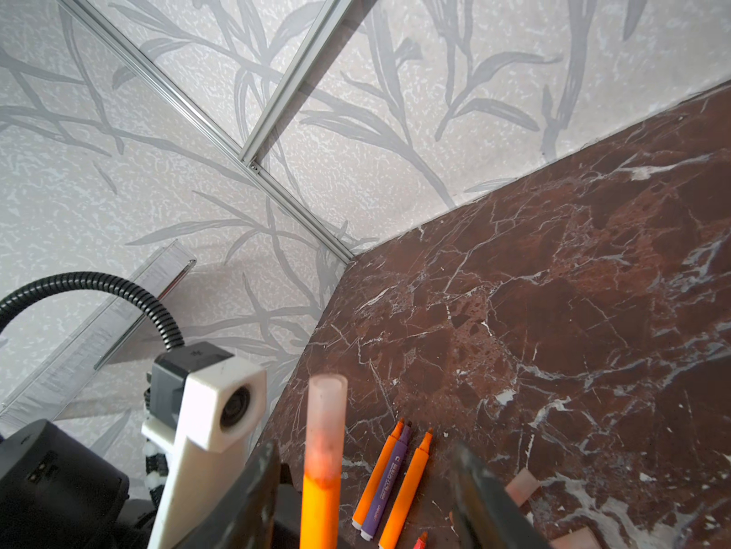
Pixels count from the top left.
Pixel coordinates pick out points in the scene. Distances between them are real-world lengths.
The Euclidean distance from the spot at (63, 114) to the spot at (511, 436) measures 37 in.
Given the spot at (511, 436) and the spot at (363, 449), the farther one from the lens is the spot at (363, 449).
Between the spot at (693, 287) and the spot at (63, 114), the greater distance from the camera belongs to the spot at (63, 114).
